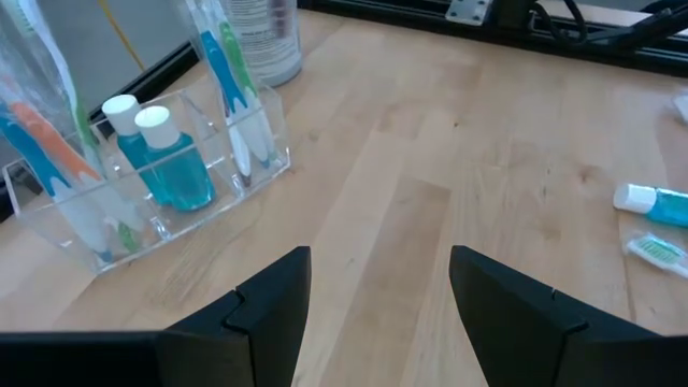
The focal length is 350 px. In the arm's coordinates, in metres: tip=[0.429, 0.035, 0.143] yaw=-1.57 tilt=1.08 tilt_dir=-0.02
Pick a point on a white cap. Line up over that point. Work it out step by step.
White cap: pixel (634, 197)
Where the gripper would land: (358, 380)
Error right in the picture ~ 0.232 m
Error up in the picture ~ 0.132 m
Picture right, in the arm's axes = (cos(yaw), sin(yaw)) = (cos(-1.57), sin(-1.57)) = (0.001, -1.000)
Picture up, in the arm's axes = (-sin(yaw), cos(yaw)) = (1.000, 0.001)
Move = error right * picture right + error up * picture up = 0.232 * (0.001, -1.000) + 0.132 * (1.000, 0.001) = (0.132, -0.232) m
Target = tip + move = (0.429, 0.035) + (0.132, -0.232) = (0.561, -0.197) m
Distance to move = sqrt(0.132**2 + (-0.232)**2) = 0.267 m
Already lined up (within 0.02 m)? 0.267 >= 0.02, so no
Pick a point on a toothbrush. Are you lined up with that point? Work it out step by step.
Toothbrush: pixel (77, 210)
Where the gripper would land: (358, 380)
Error right in the picture ~ -0.175 m
Error up in the picture ~ 0.078 m
Picture right, in the arm's axes = (cos(yaw), sin(yaw)) = (cos(-1.57), sin(-1.57)) = (0.001, -1.000)
Picture up, in the arm's axes = (-sin(yaw), cos(yaw)) = (1.000, 0.001)
Move = error right * picture right + error up * picture up = -0.175 * (0.001, -1.000) + 0.078 * (1.000, 0.001) = (0.078, 0.175) m
Target = tip + move = (0.429, 0.035) + (0.078, 0.175) = (0.507, 0.210) m
Distance to move = sqrt(0.078**2 + 0.175**2) = 0.192 m
Lined up (within 0.02 m)? 0.192 >= 0.02, so no
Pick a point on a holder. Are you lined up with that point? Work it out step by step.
Holder: pixel (132, 235)
Where the gripper would land: (358, 380)
Error right in the picture ~ -0.165 m
Error up in the picture ~ 0.090 m
Picture right, in the arm's axes = (cos(yaw), sin(yaw)) = (cos(-1.57), sin(-1.57)) = (0.001, -1.000)
Picture up, in the arm's axes = (-sin(yaw), cos(yaw)) = (1.000, 0.001)
Move = error right * picture right + error up * picture up = -0.165 * (0.001, -1.000) + 0.090 * (1.000, 0.001) = (0.090, 0.165) m
Target = tip + move = (0.429, 0.035) + (0.090, 0.165) = (0.519, 0.200) m
Distance to move = sqrt(0.090**2 + 0.165**2) = 0.188 m
Lined up (within 0.02 m)? 0.188 >= 0.02, so no
